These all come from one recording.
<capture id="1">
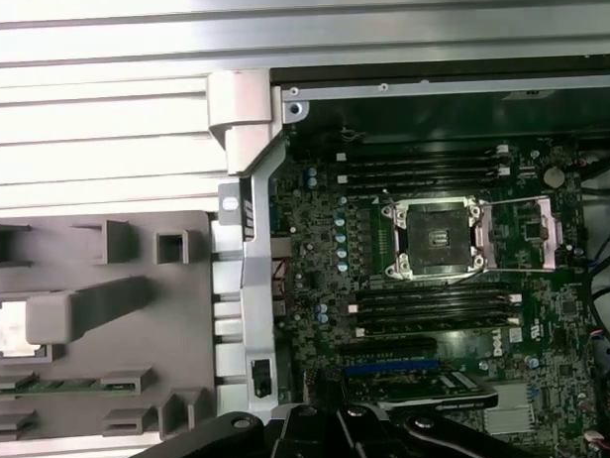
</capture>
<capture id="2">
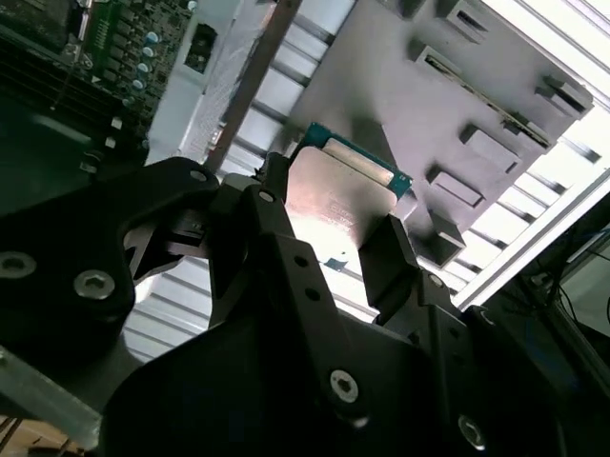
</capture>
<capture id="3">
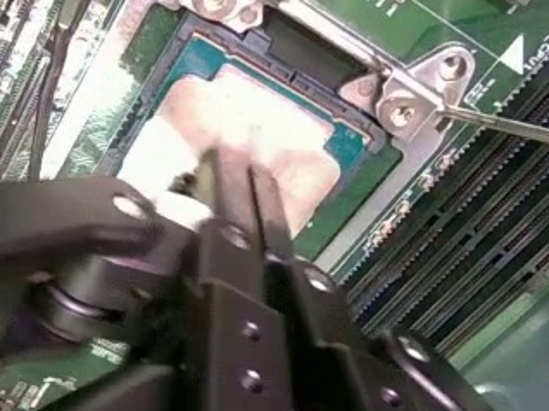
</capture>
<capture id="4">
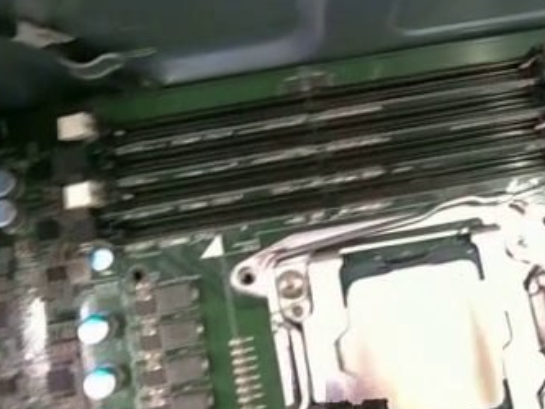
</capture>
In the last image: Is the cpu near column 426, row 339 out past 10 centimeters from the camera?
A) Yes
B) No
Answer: A
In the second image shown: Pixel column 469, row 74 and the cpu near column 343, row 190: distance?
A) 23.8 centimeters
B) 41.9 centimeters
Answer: A
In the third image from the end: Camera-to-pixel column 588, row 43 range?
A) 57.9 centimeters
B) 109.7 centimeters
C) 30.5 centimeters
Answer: C
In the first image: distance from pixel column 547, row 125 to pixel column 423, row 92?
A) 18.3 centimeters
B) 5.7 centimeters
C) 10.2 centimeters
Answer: A
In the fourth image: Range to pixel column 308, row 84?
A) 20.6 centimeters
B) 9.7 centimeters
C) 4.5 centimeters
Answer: A
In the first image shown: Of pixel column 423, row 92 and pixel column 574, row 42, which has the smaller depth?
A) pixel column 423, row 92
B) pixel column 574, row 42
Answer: A
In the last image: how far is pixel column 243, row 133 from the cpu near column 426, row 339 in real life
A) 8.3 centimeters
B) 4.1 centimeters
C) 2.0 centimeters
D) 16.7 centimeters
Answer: A
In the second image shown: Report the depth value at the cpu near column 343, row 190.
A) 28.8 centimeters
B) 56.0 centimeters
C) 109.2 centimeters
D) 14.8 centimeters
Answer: D
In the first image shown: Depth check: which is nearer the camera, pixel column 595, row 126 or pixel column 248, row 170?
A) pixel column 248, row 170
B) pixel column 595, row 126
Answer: A
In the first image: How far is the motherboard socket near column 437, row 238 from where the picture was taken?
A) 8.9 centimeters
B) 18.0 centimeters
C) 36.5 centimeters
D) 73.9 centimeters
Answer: C
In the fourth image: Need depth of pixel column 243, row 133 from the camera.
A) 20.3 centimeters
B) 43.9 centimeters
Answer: A
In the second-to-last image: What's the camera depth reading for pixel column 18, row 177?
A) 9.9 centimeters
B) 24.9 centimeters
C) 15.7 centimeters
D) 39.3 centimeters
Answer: C
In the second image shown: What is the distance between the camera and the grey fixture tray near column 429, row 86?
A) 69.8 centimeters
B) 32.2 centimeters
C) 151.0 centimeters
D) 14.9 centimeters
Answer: B
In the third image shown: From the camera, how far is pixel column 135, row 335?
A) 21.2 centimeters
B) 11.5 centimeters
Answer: B
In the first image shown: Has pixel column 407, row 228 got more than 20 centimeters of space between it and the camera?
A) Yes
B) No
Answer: A
